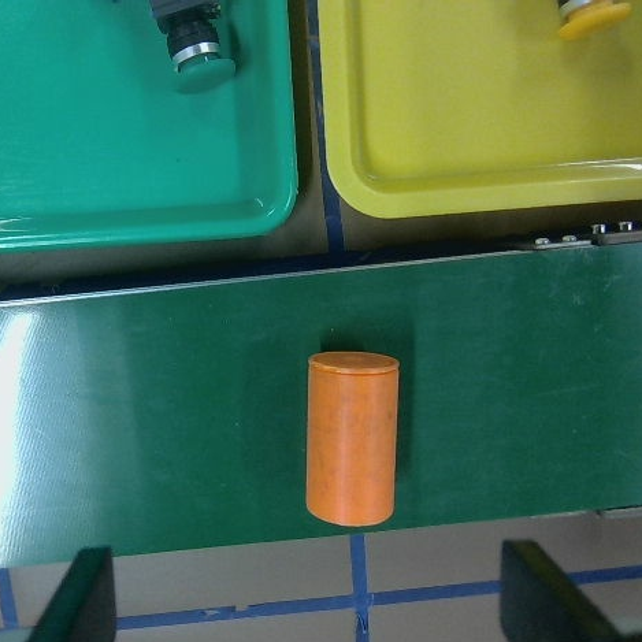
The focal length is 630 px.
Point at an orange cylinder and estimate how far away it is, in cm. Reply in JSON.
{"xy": [352, 383], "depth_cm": 30.8}
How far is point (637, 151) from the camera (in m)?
0.392
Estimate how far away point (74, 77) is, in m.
0.379
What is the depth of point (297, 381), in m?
0.346
